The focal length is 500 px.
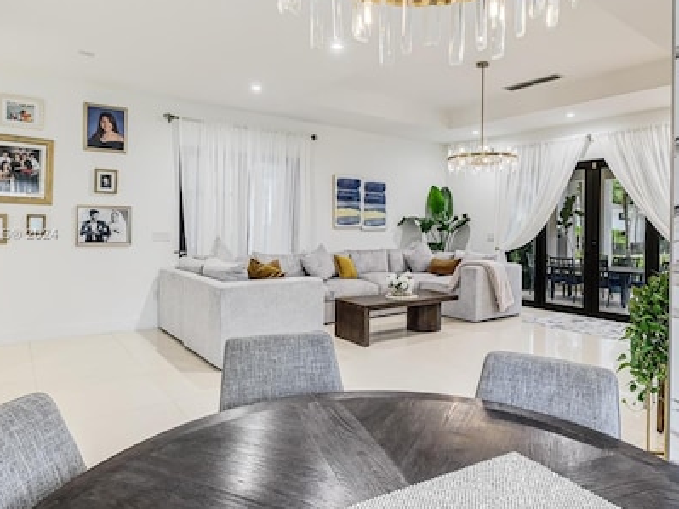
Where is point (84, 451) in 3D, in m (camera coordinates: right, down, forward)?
(-1.32, 1.03, 2.83)

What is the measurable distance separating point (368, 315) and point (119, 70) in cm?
338

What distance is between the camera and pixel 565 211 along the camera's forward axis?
696 cm

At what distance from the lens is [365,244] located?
7.64 metres

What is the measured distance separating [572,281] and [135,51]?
6002mm

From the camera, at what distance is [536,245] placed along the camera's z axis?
24.0 ft

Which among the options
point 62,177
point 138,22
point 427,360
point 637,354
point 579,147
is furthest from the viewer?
point 579,147

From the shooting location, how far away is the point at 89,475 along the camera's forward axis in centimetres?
107

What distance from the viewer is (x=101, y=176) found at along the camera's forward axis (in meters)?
5.65

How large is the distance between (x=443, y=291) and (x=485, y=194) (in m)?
2.49

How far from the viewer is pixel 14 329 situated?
533 cm

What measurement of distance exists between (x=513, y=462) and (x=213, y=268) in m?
4.19

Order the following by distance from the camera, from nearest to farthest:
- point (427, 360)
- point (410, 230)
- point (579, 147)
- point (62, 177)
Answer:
point (427, 360)
point (62, 177)
point (579, 147)
point (410, 230)

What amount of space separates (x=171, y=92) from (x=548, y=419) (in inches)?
217

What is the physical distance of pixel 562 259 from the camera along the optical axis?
7.04m

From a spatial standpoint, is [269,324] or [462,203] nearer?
[269,324]

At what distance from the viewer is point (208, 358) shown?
14.7ft

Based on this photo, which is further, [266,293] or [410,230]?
[410,230]

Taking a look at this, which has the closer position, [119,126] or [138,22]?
[138,22]

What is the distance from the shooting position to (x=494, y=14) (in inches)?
63.4

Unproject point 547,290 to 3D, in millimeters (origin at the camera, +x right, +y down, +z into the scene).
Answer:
(3092, 523, 7239)

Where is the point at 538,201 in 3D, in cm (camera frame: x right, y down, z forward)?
(290, -77, 704)

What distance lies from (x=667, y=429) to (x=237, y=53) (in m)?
4.08
